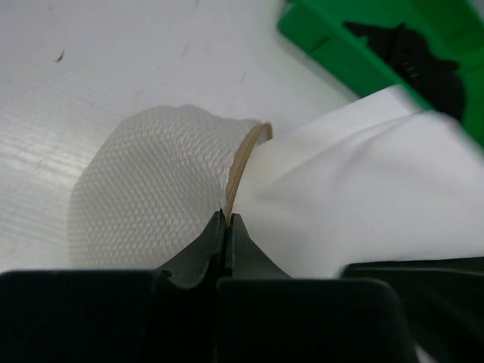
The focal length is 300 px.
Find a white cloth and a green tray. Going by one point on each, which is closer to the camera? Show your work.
White cloth: at (379, 181), depth ≈ 15.2 cm
Green tray: at (449, 24), depth ≈ 47.8 cm
Comparison: 15.2 < 47.8
Answer: white cloth
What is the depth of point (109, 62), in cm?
24.8
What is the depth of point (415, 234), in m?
0.144
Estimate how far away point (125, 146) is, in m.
0.241
